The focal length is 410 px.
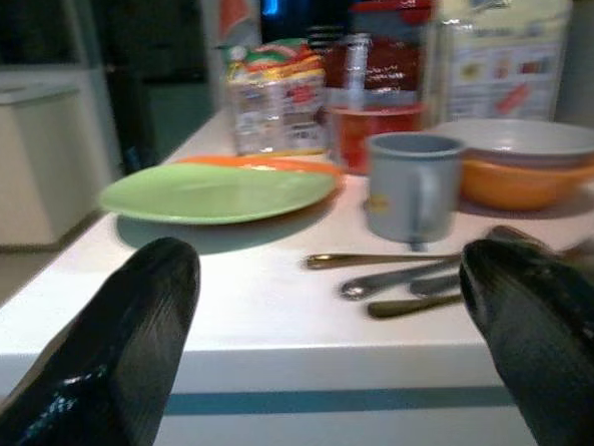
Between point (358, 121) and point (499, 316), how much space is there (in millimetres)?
426

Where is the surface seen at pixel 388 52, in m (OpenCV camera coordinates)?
(0.128, -0.240, 0.567)

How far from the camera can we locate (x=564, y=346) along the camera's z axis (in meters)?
0.07

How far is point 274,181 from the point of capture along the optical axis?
1.551 ft

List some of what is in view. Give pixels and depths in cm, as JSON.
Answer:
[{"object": "cutlery", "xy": [409, 277], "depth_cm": 28.3}]

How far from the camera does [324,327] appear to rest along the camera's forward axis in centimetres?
24.2

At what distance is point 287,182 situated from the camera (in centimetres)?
46.1

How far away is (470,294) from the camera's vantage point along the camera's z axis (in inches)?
3.82

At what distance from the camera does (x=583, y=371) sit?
61mm

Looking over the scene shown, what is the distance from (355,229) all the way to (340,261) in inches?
2.79

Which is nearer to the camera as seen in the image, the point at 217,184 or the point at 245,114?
the point at 217,184

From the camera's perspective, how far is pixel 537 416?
75 mm

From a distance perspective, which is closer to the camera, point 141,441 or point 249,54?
point 141,441

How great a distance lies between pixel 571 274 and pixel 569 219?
1.188ft

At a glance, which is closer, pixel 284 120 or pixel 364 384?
pixel 364 384

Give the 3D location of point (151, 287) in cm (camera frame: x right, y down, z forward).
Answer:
(-2.7, 1.2, 7.5)

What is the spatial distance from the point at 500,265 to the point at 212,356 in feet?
0.60

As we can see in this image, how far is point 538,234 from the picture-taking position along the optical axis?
0.35 meters
